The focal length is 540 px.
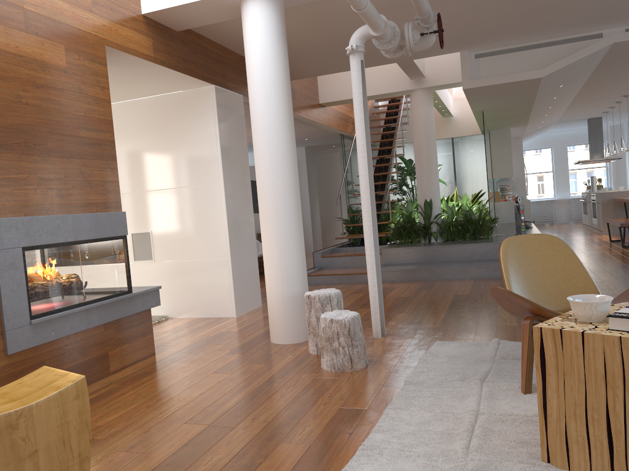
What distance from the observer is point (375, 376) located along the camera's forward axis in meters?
3.17

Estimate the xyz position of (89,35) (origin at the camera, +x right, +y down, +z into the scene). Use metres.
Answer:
(-1.52, -1.35, 3.67)

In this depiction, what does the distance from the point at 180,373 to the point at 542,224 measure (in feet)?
46.0

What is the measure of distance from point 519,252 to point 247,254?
10.2ft

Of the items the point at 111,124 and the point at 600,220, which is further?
the point at 600,220

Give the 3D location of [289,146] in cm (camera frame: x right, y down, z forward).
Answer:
(-19, -67, 409)

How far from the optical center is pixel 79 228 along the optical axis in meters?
3.46

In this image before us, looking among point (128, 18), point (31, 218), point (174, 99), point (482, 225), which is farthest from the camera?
point (482, 225)

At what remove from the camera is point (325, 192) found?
13059 millimetres

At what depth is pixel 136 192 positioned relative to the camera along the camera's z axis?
565cm

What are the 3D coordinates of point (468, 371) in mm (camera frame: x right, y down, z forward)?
(883, 778, 3113)

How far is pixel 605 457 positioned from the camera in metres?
1.81

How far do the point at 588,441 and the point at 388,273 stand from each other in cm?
500

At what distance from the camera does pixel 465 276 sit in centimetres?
655

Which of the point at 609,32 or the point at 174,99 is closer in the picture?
the point at 174,99

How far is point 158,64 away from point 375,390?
3.10 metres

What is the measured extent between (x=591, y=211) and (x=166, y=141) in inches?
389

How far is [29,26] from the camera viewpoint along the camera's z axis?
10.5 ft

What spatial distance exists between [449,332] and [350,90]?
195 inches

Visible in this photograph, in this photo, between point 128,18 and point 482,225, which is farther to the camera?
point 482,225

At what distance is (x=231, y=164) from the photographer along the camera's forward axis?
18.0 ft

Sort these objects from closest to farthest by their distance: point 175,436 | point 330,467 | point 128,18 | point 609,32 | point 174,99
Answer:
point 330,467 < point 175,436 < point 128,18 < point 174,99 < point 609,32

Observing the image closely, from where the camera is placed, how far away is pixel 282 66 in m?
4.06
